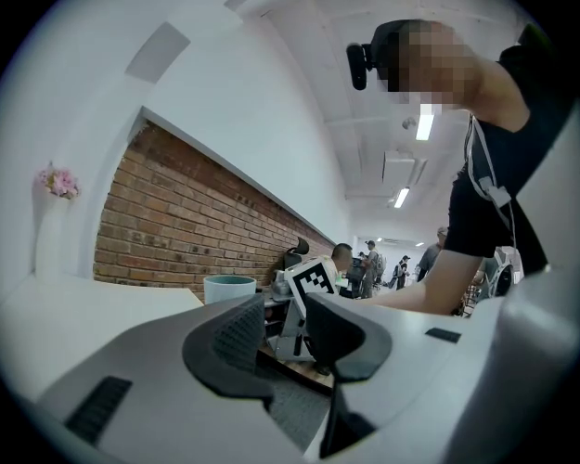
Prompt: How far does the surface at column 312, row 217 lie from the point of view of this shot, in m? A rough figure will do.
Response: 1.73 meters

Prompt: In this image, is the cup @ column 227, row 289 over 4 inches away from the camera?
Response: yes

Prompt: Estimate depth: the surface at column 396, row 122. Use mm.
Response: 1536 millimeters

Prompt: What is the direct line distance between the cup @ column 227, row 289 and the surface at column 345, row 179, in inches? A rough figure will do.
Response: 145 inches

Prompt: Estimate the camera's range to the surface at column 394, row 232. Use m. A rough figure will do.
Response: 4.00 meters

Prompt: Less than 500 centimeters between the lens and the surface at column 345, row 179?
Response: yes

